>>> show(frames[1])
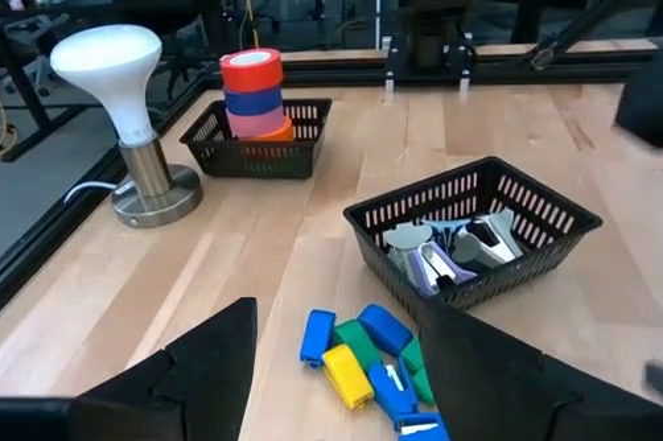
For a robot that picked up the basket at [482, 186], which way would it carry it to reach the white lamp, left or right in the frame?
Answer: Left.
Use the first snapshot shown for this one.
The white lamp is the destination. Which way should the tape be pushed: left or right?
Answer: Left.
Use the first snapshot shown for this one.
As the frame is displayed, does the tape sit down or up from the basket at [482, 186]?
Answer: Up.
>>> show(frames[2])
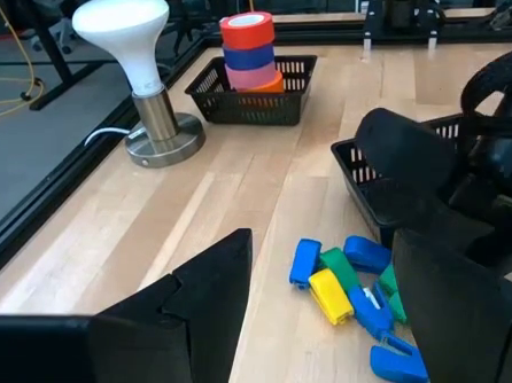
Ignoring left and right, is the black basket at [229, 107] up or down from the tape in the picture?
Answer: Down.
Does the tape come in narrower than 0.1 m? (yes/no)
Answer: Yes.
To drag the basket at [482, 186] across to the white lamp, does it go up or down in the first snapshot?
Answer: Up.
